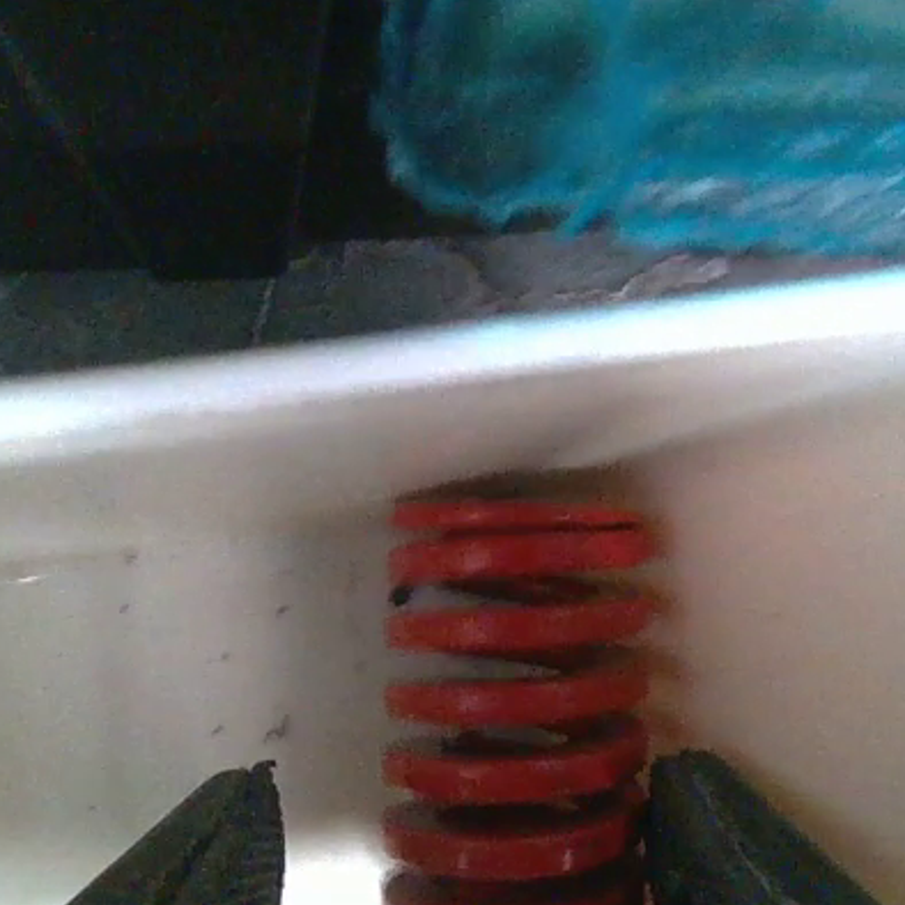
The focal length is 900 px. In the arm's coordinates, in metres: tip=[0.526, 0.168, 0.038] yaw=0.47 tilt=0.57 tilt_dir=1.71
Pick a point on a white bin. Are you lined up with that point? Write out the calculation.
White bin: at (51, 446)
Going straight down, the gripper lands at: (442, 806)
Offset right in the picture ≈ -0.031 m
Offset up in the picture ≈ 0.032 m
Picture right, in the arm's axes = (cos(yaw), sin(yaw)) = (cos(0.47), sin(0.47)) = (0.892, 0.453)
Picture up, in the arm's axes = (-sin(yaw), cos(yaw)) = (-0.453, 0.892)
Move = offset right * picture right + offset up * picture up = -0.031 * (0.892, 0.453) + 0.032 * (-0.453, 0.892) = (-0.042, 0.015) m
Target = tip + move = (0.526, 0.168) + (-0.042, 0.015) = (0.484, 0.183) m
Distance to move = sqrt((-0.042)^2 + 0.015^2) = 0.045 m
Lined up (within 0.02 m)? 0.045 >= 0.02, so no
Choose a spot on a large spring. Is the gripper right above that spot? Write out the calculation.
Large spring: at (511, 687)
Going straight down, the gripper lands at: (442, 806)
Offset right in the picture ≈ 0.004 m
Offset up in the picture ≈ 0.014 m
Picture right, in the arm's axes = (cos(yaw), sin(yaw)) = (cos(0.47), sin(0.47)) = (0.892, 0.453)
Picture up, in the arm's axes = (-sin(yaw), cos(yaw)) = (-0.453, 0.892)
Move = offset right * picture right + offset up * picture up = 0.004 * (0.892, 0.453) + 0.014 * (-0.453, 0.892) = (-0.003, 0.014) m
Target = tip + move = (0.526, 0.168) + (-0.003, 0.014) = (0.523, 0.182) m
Distance to move = sqrt((-0.003)^2 + 0.014^2) = 0.014 m
Lined up (within 0.02 m)? 0.014 < 0.02, so yes
